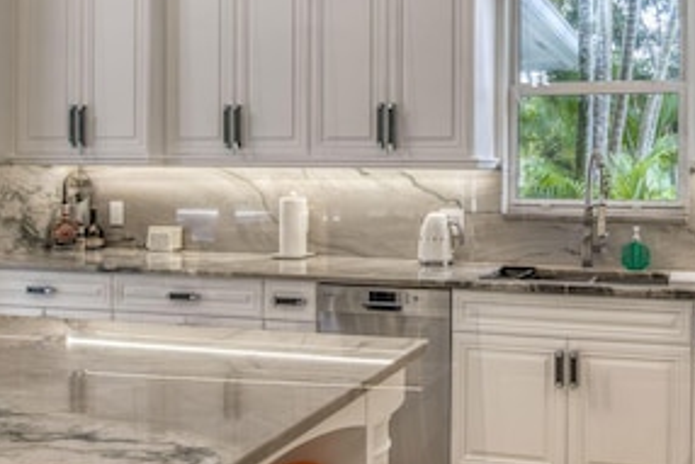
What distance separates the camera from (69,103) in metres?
4.32

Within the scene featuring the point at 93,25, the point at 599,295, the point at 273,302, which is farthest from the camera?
the point at 93,25

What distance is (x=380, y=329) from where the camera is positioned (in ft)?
11.1

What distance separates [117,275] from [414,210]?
1.38 m

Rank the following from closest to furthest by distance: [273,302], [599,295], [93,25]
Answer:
[599,295], [273,302], [93,25]

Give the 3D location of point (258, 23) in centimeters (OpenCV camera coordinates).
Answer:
(-40, -100, 396)

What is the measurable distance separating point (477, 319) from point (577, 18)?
5.03 ft

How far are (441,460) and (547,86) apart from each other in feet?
5.78

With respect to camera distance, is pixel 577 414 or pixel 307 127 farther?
pixel 307 127

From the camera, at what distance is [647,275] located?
334 cm

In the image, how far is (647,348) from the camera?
2948 mm

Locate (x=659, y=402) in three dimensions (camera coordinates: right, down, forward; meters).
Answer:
(1.19, 0.65, 2.94)

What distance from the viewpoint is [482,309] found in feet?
10.5

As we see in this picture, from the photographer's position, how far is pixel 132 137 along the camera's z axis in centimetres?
417

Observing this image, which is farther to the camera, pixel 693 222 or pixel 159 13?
pixel 159 13

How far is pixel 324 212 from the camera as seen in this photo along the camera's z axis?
4.20 m

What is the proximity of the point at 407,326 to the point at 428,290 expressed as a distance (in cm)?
18

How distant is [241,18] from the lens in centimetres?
400

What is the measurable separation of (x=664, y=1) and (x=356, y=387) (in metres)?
2.76

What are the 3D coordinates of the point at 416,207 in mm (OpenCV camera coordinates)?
(352, -121, 3963)

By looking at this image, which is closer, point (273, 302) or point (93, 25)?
point (273, 302)

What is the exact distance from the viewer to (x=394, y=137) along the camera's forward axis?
3.64 m

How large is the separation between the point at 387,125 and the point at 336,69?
0.38 m
